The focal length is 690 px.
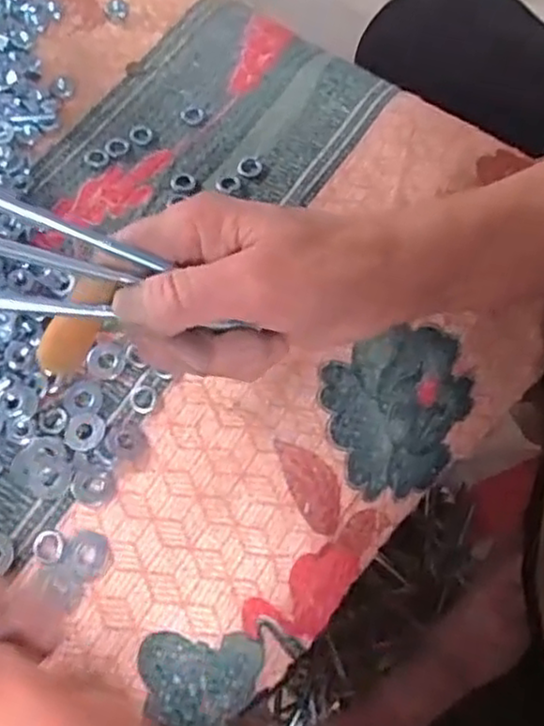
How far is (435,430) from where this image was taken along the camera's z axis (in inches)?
14.56

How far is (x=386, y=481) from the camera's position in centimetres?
35.6

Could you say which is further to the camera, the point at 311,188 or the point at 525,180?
the point at 311,188

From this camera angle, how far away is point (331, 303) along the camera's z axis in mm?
263

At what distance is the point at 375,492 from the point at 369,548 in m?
0.04

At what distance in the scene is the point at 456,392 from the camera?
0.37 m

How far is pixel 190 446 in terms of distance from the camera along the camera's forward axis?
0.32 m

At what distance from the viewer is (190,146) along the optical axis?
38.4cm

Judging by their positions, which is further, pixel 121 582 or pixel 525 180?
pixel 525 180

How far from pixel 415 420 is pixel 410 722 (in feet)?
0.76

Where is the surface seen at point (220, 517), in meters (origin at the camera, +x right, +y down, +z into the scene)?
(-0.024, 0.066, 0.309)

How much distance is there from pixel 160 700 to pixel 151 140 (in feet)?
0.92

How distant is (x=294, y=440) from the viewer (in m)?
0.33

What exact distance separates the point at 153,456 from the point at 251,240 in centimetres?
11.7

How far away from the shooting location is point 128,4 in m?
0.42

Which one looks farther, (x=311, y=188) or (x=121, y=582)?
(x=311, y=188)

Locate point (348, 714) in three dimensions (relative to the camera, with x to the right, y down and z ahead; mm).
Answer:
(48, 233, 498)

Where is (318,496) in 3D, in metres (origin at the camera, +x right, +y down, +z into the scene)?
(0.019, 0.059, 0.326)

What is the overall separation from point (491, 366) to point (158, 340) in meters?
0.19

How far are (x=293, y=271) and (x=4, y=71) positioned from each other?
242 mm

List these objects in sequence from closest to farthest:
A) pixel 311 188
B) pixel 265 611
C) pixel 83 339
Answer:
pixel 83 339 → pixel 265 611 → pixel 311 188

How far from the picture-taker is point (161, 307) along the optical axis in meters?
0.25

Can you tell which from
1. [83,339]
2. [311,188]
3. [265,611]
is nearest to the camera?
[83,339]
